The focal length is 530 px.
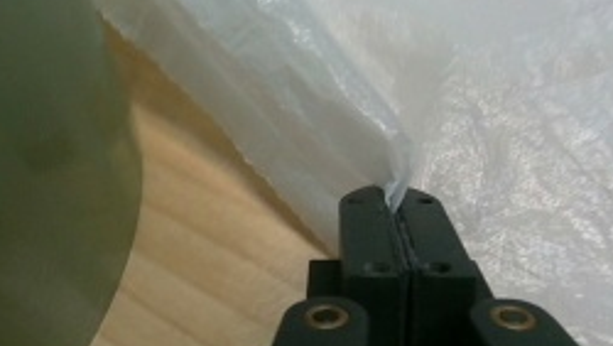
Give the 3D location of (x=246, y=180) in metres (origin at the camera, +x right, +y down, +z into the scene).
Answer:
(-0.014, 0.002, 0.127)

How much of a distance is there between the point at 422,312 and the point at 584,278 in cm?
5.3

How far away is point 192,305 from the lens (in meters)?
0.11

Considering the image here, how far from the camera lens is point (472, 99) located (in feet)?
0.45

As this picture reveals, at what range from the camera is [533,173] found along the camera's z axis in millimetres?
122

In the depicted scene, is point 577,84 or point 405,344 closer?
point 405,344

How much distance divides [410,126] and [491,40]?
0.144 feet

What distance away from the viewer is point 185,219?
0.400ft

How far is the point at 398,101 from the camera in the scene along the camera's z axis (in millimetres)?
133

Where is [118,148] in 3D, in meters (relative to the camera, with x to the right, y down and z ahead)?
(-0.038, -0.005, 0.113)

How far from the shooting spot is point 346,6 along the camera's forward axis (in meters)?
0.16

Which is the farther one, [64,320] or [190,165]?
[190,165]

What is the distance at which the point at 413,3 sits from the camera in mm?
157

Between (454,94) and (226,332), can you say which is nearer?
(226,332)

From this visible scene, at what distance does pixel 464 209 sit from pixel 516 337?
0.04 metres

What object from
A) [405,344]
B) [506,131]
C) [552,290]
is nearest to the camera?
[405,344]

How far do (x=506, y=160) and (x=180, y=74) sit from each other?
83mm

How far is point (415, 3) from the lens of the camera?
15.7 centimetres

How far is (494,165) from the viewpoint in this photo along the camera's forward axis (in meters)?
0.12

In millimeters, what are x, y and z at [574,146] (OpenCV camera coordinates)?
(64, -6, 124)

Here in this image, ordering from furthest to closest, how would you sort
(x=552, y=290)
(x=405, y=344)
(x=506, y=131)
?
(x=506, y=131) → (x=552, y=290) → (x=405, y=344)

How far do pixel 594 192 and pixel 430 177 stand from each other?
0.128 ft
